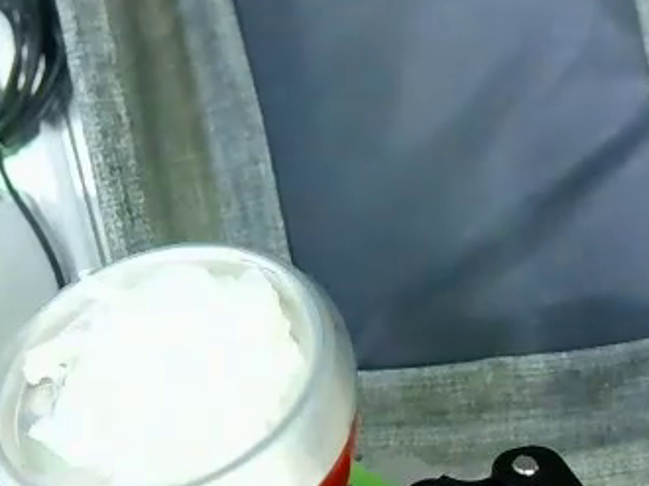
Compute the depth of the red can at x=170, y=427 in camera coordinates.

~0.091 m.

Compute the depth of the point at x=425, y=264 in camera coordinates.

~0.292 m.

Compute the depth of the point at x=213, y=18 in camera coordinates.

~0.296 m.

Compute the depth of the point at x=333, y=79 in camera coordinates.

~0.290 m.

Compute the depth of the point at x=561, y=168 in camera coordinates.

~0.266 m.

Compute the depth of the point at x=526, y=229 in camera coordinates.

~0.276 m.

